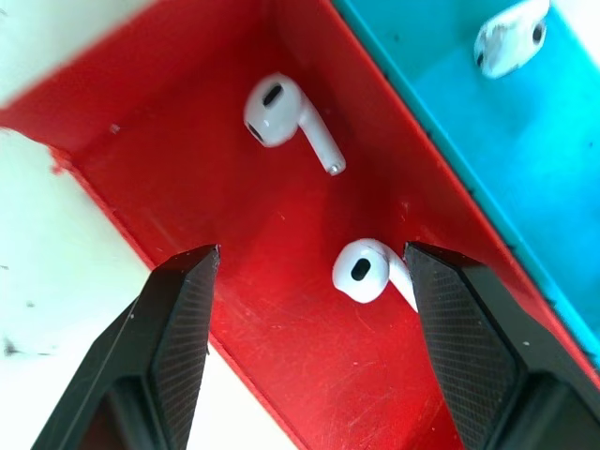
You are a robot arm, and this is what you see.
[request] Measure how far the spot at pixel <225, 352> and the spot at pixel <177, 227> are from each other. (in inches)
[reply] approximately 1.8in
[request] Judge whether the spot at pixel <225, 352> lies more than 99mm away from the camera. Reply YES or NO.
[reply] YES
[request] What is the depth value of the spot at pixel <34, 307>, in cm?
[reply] approximately 11.7cm
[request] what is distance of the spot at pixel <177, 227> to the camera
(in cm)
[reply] approximately 12.4cm
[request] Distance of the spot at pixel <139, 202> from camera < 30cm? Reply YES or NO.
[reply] YES
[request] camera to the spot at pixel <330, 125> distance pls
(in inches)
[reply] approximately 5.2in
